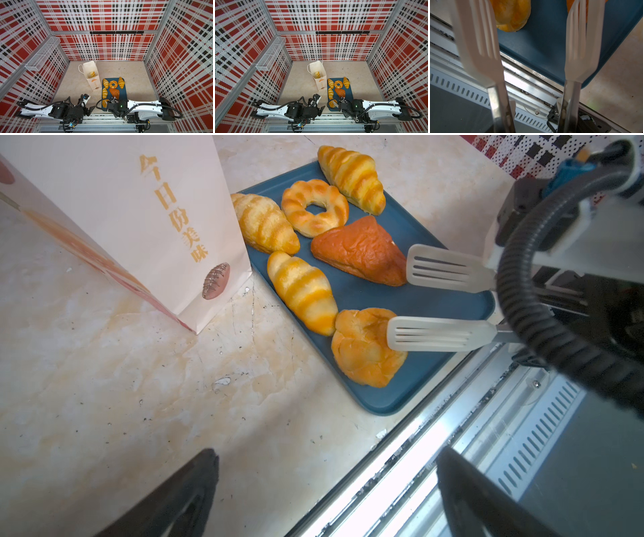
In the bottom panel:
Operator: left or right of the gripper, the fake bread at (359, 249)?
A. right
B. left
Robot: A. right
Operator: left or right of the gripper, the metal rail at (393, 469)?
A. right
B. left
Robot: A. right
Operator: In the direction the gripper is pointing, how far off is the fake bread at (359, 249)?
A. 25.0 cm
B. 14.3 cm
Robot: A. 25.0 cm
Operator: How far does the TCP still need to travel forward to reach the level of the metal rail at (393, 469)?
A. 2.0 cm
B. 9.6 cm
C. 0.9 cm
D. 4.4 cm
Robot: B. 9.6 cm
